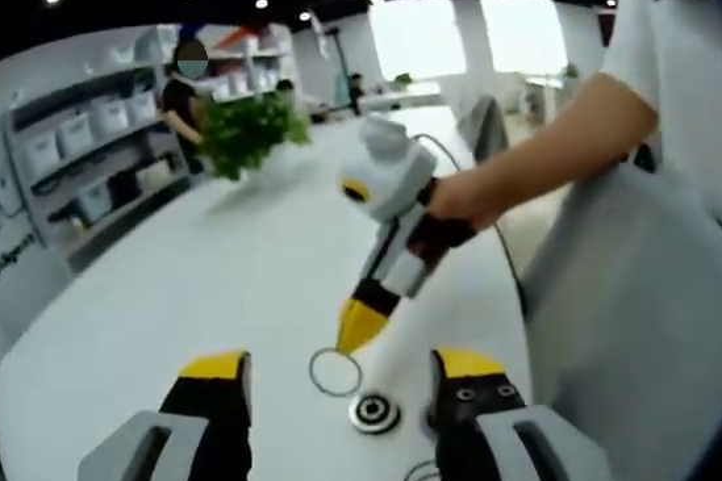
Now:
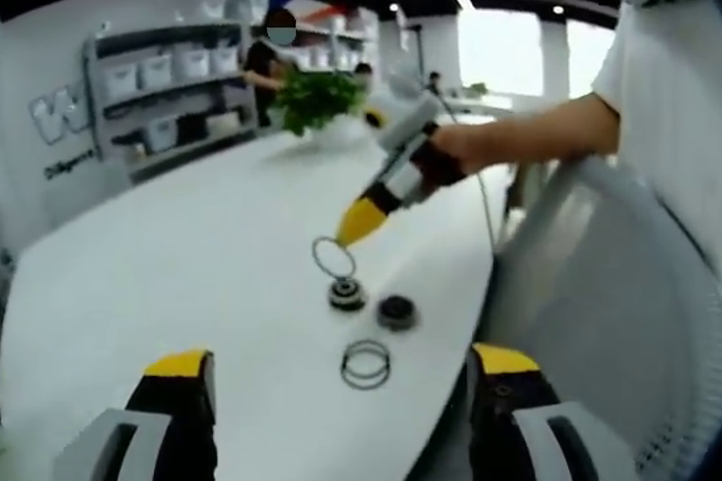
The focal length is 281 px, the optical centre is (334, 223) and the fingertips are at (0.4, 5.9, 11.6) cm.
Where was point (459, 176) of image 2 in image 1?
[468, 235]
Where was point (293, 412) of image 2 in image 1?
out of view
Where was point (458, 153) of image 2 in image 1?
[464, 213]
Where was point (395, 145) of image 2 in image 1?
[384, 218]
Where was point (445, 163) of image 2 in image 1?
[450, 228]
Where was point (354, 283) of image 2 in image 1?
[381, 399]
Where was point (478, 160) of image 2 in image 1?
[488, 212]
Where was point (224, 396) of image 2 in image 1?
out of view
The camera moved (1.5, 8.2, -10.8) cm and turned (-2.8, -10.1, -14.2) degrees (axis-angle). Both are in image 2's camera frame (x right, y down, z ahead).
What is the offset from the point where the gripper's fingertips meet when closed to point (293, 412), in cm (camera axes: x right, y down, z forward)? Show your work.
In image 1: out of view, so can't triangulate
Estimated depth ≈ 19.7 cm
Right of the camera ≈ -3.4 cm
Down from the camera ≈ 16.0 cm
From the fingertips = (right, down, depth) - fingertips = (-3.4, 16.0, 19.7) - (0.4, 5.9, 11.6) = (-3.8, 10.1, 8.1) cm
Would closing now pinch that exact spot? no
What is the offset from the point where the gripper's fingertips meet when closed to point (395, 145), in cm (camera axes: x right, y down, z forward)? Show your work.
In image 1: (384, 218)
Lens distortion: small
With the camera's turn undone = (384, 218) rotated by (2.8, 10.1, 14.2) degrees = (438, 223)
Disparity in y = 223 - 145 = 78 px
Pixels from centre = 223 - 223 = 0 px
Depth = (focal length × move down - pixels from centre × move ahead) / disparity = (281 × 8.2 - 0 × (-10.8)) / 78 = (2304.2 - 0) / 78 = 2304.2 / 78 = 29.5 cm
Right of the camera ≈ 6.7 cm
Down from the camera ≈ -8.6 cm
From the fingertips = (right, down, depth) - fingertips = (6.7, -8.6, 29.5) - (0.4, 5.9, 11.6) = (6.3, -14.5, 17.9) cm
Would closing now pinch that exact spot? no
